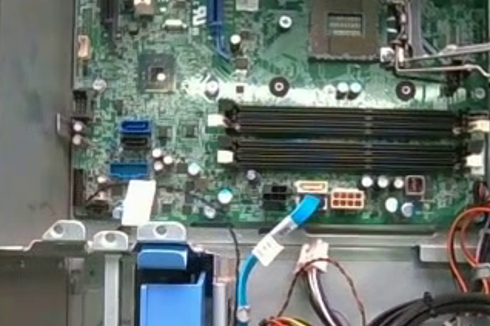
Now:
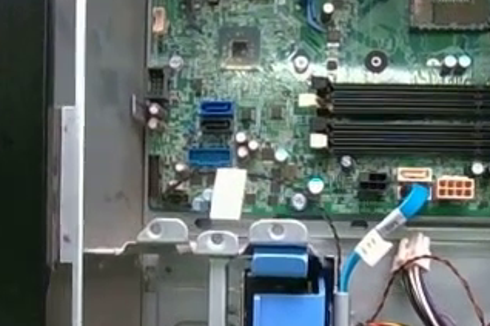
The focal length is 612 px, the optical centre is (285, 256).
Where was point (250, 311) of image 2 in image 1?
[138, 300]
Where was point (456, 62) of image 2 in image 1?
[349, 88]
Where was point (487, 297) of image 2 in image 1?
[380, 296]
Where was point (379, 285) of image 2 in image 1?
[284, 286]
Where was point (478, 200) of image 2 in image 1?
[370, 210]
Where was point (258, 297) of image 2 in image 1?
[144, 287]
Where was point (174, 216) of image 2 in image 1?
[97, 224]
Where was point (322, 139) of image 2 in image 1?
[229, 155]
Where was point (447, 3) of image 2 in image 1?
[341, 37]
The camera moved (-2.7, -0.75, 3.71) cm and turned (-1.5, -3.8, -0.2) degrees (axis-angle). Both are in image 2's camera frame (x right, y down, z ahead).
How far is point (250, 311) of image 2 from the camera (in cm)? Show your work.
In image 1: (138, 300)
Lens distortion: small
Corrected for the turn = (138, 300) rotated by (1.5, 3.8, 0.2) degrees = (180, 283)
Disparity in x = 180 - 250 = -70 px
Pixels from centre = 180 - 285 = -105 px
Depth = (focal length * move right - pixels from centre * move ahead) / disparity = (612 * (-2.7) - (-105) * 3.71) / (-70) = (-1652.4 - (-389.55)) / (-70) = -1262.85 / (-70) = 18.0 cm
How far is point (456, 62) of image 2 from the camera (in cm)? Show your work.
In image 1: (349, 88)
Lens distortion: small
Corrected for the turn = (349, 88) rotated by (1.5, 3.8, 0.2) degrees = (392, 69)
Disparity in x = 392 - 456 = -64 px
Pixels from centre = 392 - 285 = 107 px
Depth = (focal length * move right - pixels from centre * move ahead) / disparity = (612 * (-2.7) - 107 * 3.71) / (-64) = (-1652.4 - 396.97) / (-64) = -2049.37 / (-64) = 32.0 cm
